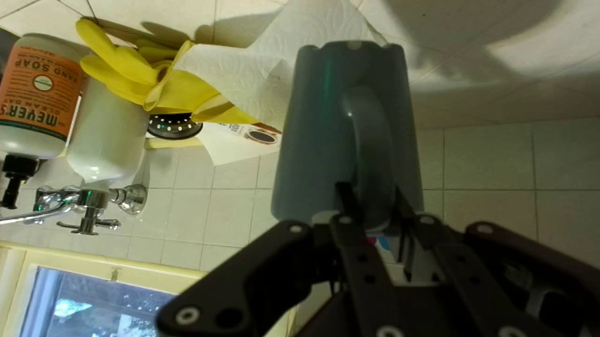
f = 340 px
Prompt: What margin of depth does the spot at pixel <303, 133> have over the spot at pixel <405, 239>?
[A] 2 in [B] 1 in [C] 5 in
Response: [A] 2 in

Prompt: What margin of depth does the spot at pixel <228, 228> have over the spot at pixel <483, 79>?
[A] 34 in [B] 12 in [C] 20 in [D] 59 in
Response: [B] 12 in

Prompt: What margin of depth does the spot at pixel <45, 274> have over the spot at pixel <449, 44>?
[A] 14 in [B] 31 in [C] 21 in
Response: [B] 31 in

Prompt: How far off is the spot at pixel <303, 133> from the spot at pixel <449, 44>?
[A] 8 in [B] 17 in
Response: [A] 8 in

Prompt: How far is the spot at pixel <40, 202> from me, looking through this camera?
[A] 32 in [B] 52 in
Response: [A] 32 in

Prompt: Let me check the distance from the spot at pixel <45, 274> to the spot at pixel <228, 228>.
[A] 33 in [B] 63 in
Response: [A] 33 in

